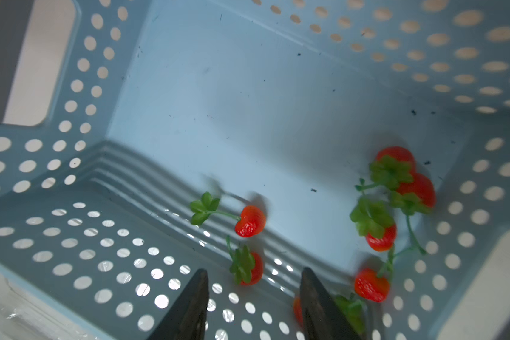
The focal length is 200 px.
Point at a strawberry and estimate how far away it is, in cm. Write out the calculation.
Position in the image: (371, 287)
Edges: (365, 298), (377, 276)
Size in pixels = sqrt((377 - 365)**2 + (298 - 276)**2) = 25 px
True size ~ 1.9 cm
Depth = focal length * true size / size in pixels = 200 * 1.9 / 25 = 15.2 cm
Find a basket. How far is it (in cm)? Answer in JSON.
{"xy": [246, 96], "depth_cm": 16.5}
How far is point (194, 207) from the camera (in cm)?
17.2
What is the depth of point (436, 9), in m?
0.09
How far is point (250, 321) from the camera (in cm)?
15.3
